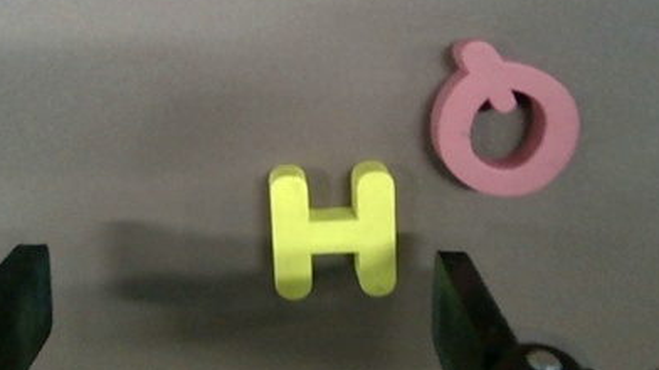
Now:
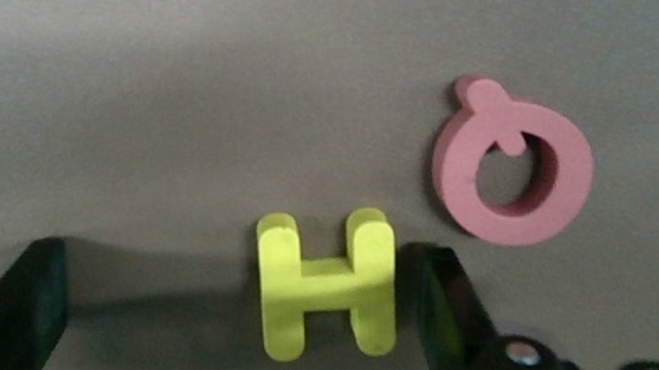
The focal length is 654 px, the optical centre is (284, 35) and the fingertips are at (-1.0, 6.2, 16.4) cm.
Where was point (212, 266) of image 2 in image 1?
[225, 212]
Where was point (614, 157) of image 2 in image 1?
[601, 116]
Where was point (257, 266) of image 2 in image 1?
[268, 212]
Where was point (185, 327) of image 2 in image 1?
[202, 267]
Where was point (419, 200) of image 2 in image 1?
[418, 155]
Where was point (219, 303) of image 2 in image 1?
[231, 246]
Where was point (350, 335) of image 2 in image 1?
[354, 276]
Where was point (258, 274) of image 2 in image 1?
[269, 220]
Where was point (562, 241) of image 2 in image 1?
[551, 193]
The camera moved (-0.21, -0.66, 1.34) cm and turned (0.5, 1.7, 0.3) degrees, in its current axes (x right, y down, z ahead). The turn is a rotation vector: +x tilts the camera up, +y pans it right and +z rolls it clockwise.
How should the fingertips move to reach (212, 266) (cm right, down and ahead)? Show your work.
Same point in image 1: (225, 212)
Lens distortion: small
Corrected for the turn = (225, 212) rotated by (-0.5, -1.7, -0.3) degrees = (206, 219)
Shift in y = 219 - 266 = -47 px
Pixels from centre = 219 - 35 = 184 px
Depth = (focal length × move down - pixels from centre × move ahead) / shift = (654 × (-0.66) - 184 × 1.34) / (-47) = (-431.64 - 246.56) / (-47) = -678.2 / (-47) = 14.4 cm
Right of the camera = (x - centre x) × depth / focal length = (212 - 284) × 14.4 / 654 = -1.6 cm
Down from the camera = (y - centre y) × depth / focal length = (266 - 35) × 14.4 / 654 = 5.1 cm
Offset = (right, down, depth) - fingertips = (-1.6, 5.1, 14.4) - (-1.0, 6.2, 16.4) = (-0.6, -1.1, -2.0) cm
Between the fingers? maybe
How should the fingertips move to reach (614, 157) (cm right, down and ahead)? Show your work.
Same point in image 1: (601, 116)
Lens distortion: small
Corrected for the turn = (601, 116) rotated by (-0.5, -1.7, -0.3) degrees = (578, 119)
Shift in y = 119 - 157 = -38 px
Pixels from centre = 119 - 35 = 84 px
Depth = (focal length × move down - pixels from centre × move ahead) / shift = (654 × (-0.66) - 84 × 1.34) / (-38) = (-431.64 - 112.56) / (-38) = -544.2 / (-38) = 14.3 cm
Right of the camera = (x - centre x) × depth / focal length = (614 - 284) × 14.3 / 654 = 7.2 cm
Down from the camera = (y - centre y) × depth / focal length = (157 - 35) × 14.3 / 654 = 2.7 cm
Offset = (right, down, depth) - fingertips = (7.2, 2.7, 14.3) - (-1.0, 6.2, 16.4) = (8.2, -3.5, -2.1) cm
Between the fingers? no
